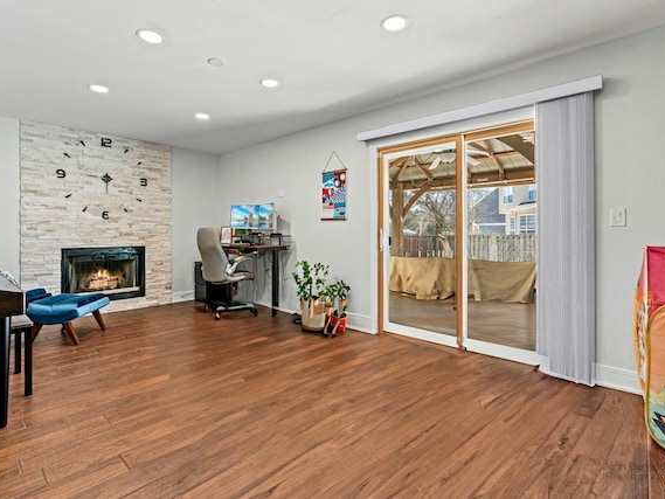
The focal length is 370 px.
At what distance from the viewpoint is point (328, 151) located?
173 inches

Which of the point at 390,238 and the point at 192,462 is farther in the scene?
the point at 390,238

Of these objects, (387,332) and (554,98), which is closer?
(554,98)

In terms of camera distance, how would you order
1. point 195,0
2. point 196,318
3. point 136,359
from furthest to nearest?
1. point 196,318
2. point 136,359
3. point 195,0

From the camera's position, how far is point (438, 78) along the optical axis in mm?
3139

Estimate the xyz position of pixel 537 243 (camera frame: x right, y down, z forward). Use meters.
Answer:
(1.54, -0.04, 2.84)

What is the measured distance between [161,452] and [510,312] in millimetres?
2883

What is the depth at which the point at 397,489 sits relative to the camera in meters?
1.53

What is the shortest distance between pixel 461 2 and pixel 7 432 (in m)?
3.39

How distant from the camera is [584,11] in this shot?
219 centimetres

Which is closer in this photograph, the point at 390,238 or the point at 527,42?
the point at 527,42

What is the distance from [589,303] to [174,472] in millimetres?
2722

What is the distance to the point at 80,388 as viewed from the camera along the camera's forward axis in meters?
2.48

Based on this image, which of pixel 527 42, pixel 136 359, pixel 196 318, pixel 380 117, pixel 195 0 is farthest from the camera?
pixel 196 318

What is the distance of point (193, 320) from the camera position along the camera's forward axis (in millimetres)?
4445

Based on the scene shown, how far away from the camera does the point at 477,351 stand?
3.28m

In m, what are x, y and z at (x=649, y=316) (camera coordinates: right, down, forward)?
(1.61, 0.34, 1.93)

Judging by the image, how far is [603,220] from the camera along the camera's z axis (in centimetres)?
260

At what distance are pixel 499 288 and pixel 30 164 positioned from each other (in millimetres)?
5342

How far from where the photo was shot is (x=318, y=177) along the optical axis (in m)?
4.51

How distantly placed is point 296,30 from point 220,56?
2.23ft

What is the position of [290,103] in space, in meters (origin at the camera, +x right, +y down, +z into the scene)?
(-0.42, -1.46, 3.71)

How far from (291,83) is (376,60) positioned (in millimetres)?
812
